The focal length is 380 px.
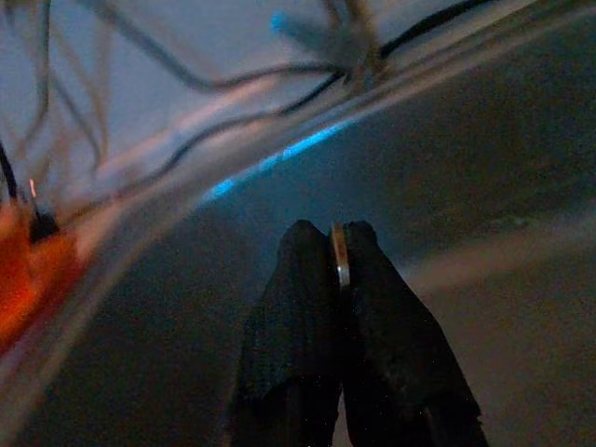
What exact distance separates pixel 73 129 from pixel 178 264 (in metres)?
0.21

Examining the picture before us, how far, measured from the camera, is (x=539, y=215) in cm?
31.1

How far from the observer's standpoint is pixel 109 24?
33.3cm

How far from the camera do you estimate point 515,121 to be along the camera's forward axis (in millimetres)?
273

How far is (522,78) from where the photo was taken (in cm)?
25.7

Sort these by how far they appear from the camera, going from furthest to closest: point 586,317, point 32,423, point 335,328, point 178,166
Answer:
point 178,166, point 586,317, point 32,423, point 335,328

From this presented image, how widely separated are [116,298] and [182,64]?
0.22 meters

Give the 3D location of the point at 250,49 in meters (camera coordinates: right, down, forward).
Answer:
(-0.043, -0.156, 0.336)

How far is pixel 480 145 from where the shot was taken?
28.6cm

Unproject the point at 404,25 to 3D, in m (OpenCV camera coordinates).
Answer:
(0.096, -0.175, 0.329)

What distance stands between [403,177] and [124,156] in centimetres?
30.2

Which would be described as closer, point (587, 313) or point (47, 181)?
point (587, 313)

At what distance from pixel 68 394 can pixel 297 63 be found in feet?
1.00

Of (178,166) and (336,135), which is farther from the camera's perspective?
(178,166)

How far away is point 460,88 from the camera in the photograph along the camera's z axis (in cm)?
26.6

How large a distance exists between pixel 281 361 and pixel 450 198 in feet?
0.95

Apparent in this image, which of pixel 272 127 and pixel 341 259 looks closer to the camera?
pixel 341 259

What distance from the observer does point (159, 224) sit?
1.021ft

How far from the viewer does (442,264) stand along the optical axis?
0.33 m

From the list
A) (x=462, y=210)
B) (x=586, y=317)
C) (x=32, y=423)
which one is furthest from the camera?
(x=462, y=210)

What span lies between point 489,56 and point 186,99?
0.27 metres

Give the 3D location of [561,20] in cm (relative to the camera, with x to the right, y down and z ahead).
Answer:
(17.3, -13.2, 24.0)

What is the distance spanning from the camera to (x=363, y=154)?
0.972ft
